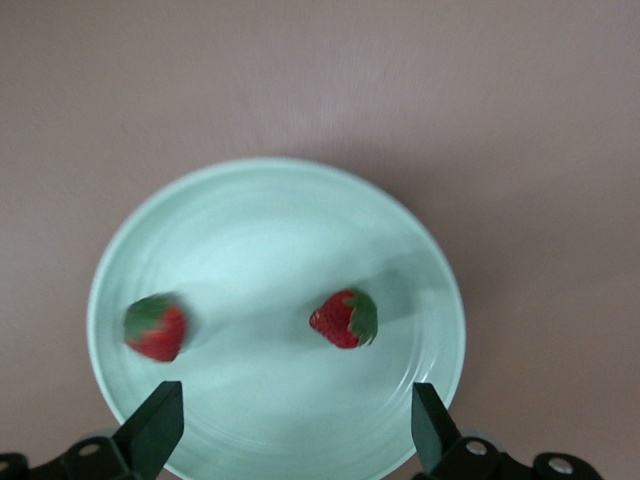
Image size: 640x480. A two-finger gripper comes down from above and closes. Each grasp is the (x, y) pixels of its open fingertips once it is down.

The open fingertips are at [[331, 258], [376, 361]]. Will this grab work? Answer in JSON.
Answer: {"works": true}

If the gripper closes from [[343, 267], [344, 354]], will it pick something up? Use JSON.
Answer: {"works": true}

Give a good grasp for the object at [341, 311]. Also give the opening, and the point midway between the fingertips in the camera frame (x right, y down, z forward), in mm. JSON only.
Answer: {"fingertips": [[342, 351], [345, 270]], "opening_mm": 48, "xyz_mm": [11, 37, 213]}

